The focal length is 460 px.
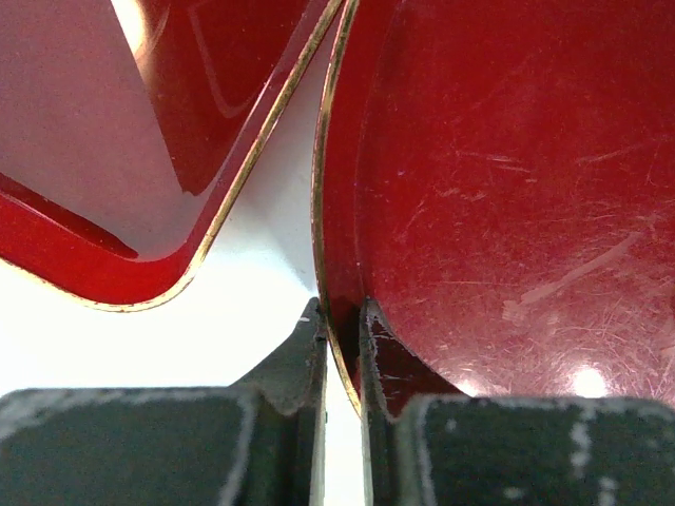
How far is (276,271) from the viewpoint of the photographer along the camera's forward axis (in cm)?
15.3

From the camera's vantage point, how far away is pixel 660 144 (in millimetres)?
124

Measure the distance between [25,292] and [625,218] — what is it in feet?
0.660

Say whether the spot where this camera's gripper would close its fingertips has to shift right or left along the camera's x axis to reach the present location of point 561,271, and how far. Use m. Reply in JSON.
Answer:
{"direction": "right", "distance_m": 0.065}

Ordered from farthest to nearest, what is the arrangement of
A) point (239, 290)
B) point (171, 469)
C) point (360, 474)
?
point (360, 474) → point (239, 290) → point (171, 469)

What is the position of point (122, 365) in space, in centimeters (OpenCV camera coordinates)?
(-8.1, 4.3, 17.4)

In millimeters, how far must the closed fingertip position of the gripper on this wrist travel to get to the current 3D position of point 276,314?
27

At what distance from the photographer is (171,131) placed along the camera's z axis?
136mm

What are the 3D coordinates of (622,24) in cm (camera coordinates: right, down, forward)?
(7.3, -5.9, 11.3)

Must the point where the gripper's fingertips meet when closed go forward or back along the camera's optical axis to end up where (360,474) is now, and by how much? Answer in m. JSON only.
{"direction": "forward", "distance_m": 0.036}

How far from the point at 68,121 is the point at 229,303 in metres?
0.074

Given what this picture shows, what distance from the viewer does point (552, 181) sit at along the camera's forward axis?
128 millimetres

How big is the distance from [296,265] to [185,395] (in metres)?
0.117

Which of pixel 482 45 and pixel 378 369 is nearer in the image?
pixel 378 369

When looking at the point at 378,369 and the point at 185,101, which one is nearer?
the point at 378,369

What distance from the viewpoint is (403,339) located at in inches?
5.29

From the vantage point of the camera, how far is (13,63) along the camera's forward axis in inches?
5.20

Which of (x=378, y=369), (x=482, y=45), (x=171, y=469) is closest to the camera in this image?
(x=171, y=469)

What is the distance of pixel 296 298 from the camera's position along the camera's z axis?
157 millimetres

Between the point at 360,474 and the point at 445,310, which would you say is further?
the point at 360,474

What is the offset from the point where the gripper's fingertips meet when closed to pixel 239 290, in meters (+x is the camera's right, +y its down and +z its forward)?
(-0.037, -0.006, 0.008)

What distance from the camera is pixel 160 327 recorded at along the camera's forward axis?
6.53 inches

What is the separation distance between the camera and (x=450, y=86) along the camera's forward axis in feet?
0.378

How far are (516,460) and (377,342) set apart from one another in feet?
0.243

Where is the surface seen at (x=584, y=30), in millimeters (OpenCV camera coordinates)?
(63, -57, 113)

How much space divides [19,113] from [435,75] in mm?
122

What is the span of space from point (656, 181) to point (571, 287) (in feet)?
0.127
